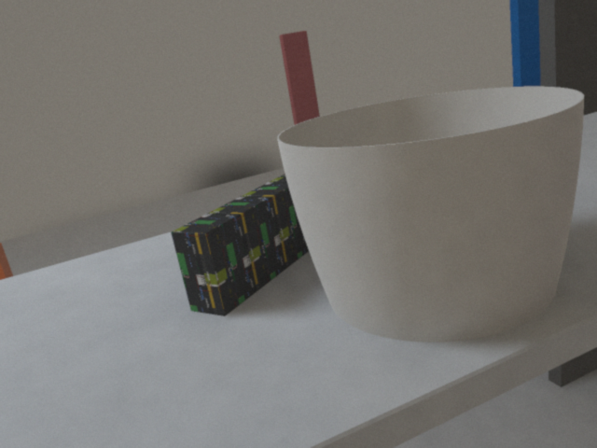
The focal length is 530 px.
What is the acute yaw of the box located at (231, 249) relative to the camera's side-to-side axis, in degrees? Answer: about 58°
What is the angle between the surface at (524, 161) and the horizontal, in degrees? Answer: about 86°
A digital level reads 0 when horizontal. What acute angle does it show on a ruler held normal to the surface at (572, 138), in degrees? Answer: about 3°
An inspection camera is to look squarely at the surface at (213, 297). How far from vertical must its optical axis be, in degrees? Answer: about 90°
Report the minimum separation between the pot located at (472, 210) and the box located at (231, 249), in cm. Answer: about 5.6 centimetres
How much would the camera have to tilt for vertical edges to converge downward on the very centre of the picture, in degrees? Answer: about 72°
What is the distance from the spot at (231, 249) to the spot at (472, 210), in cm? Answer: about 25.1 centimetres
